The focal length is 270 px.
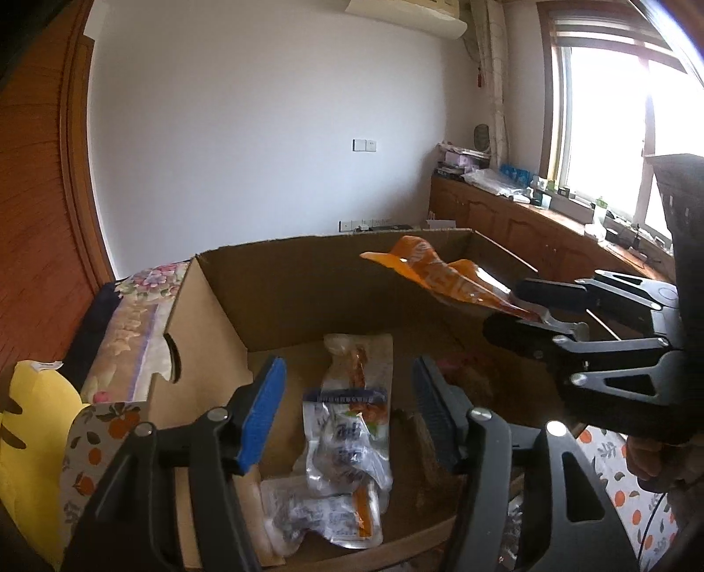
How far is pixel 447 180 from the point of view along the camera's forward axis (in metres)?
1.779

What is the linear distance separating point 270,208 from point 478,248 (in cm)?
164.3

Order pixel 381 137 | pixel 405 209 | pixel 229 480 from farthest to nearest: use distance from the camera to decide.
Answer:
pixel 405 209, pixel 381 137, pixel 229 480

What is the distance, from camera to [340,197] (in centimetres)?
181.7

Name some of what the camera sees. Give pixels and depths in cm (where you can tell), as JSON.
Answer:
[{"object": "yellow plush toy", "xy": [30, 436]}, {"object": "wooden cabinet", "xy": [528, 229], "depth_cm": 122.4}, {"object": "open cardboard box", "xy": [211, 308], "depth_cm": 21.2}, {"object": "orange packet", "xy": [440, 272], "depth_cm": 15.1}]

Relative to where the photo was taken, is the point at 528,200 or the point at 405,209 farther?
the point at 405,209

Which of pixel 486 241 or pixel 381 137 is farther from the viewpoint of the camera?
pixel 381 137

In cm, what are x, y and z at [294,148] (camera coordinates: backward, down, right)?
(-153.1, -91.4, -35.7)

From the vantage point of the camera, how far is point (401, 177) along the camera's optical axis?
1.874 metres

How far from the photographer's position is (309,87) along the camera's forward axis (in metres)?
1.336

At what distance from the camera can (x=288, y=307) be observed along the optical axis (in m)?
0.265

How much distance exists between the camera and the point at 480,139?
5.777ft

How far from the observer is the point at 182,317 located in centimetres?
15.2

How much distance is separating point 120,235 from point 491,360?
211.5 cm

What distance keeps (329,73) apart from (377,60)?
363 millimetres

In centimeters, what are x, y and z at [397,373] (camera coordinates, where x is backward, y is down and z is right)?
(-26.7, 8.4, 4.9)

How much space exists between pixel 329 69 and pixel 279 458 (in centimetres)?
191.5

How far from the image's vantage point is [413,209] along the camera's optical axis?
2.050m
